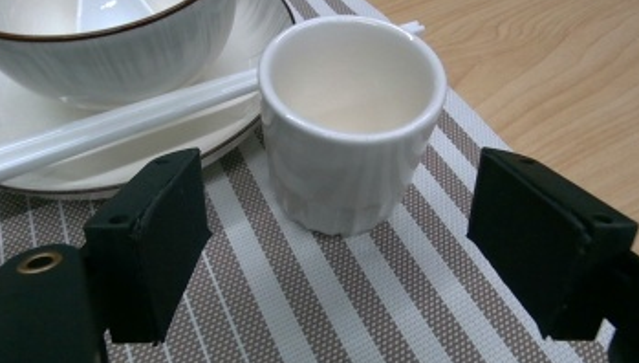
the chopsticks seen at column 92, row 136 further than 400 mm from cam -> no
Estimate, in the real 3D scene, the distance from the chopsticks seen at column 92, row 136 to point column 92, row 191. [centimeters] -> 2.3
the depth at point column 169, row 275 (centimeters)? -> 8.3
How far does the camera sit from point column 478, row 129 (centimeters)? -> 21.8
